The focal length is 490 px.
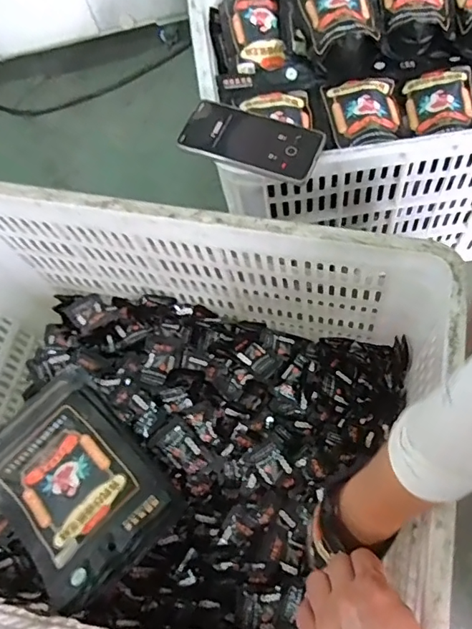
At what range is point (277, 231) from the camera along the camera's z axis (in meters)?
0.486

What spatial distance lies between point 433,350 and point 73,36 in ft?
3.484

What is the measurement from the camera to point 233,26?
76.1cm

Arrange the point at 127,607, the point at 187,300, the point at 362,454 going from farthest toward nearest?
the point at 187,300 → the point at 362,454 → the point at 127,607

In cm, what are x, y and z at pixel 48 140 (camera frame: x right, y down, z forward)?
(-37.7, -36.2, 111.2)

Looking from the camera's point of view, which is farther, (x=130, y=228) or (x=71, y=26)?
(x=71, y=26)

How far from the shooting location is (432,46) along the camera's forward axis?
681 millimetres

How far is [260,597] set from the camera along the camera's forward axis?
0.529 meters

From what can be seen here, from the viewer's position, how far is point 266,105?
66.5 centimetres

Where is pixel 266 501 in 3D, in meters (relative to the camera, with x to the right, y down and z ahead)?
(0.041, 0.227, 0.589)

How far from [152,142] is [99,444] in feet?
2.350

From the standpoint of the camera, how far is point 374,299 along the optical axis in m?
0.558

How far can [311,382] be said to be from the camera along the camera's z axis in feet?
2.078

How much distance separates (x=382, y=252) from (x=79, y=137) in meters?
0.850

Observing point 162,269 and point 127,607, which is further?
point 162,269

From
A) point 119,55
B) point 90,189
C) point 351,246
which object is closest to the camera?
point 351,246

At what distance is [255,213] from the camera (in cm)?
64.8

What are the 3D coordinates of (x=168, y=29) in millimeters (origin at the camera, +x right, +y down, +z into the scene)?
(-136, -632, 1142)

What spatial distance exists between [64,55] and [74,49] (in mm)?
28

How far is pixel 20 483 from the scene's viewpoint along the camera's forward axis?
593 millimetres

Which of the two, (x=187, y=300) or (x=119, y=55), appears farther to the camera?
(x=119, y=55)

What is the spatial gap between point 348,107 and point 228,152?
193 millimetres

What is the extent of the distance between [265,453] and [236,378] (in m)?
0.114
